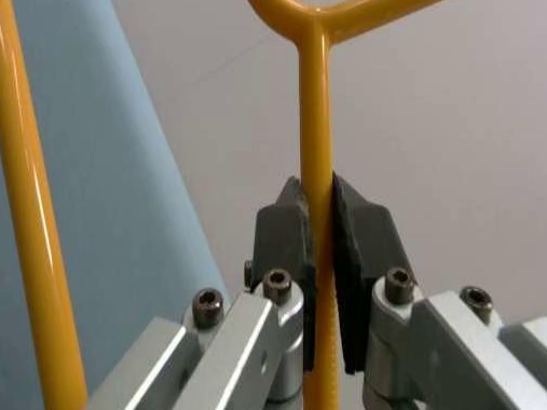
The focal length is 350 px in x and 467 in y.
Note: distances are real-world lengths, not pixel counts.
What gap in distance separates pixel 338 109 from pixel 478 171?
32.6cm

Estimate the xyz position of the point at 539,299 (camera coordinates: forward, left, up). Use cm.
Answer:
(73.7, -57.8, -15.3)

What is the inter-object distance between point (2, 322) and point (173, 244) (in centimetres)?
24.8

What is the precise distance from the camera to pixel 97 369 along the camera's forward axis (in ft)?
1.683

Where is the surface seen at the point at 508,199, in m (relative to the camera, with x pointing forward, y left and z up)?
(0.752, -0.518, 0.010)

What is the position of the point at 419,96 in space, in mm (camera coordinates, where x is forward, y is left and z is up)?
(763, -322, 180)

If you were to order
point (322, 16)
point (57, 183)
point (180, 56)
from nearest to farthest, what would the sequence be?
point (322, 16) < point (57, 183) < point (180, 56)

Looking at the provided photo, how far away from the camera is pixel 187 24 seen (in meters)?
0.749

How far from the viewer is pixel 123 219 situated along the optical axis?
545mm

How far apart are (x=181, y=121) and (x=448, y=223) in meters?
0.587

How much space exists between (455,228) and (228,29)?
585mm

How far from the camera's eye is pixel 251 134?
73.6 cm

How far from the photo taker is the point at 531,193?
755 millimetres

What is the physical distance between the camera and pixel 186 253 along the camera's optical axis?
562 mm

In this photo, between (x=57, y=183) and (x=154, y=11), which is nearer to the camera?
(x=57, y=183)

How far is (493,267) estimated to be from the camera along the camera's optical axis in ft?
2.422

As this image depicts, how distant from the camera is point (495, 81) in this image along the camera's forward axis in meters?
0.764

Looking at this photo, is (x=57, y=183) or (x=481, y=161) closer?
(x=57, y=183)

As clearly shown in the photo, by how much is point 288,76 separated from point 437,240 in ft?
1.357

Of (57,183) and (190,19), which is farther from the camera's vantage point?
(190,19)

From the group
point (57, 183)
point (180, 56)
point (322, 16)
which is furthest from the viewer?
point (180, 56)

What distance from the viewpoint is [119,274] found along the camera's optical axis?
0.535 metres

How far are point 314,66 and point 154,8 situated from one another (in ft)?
2.363
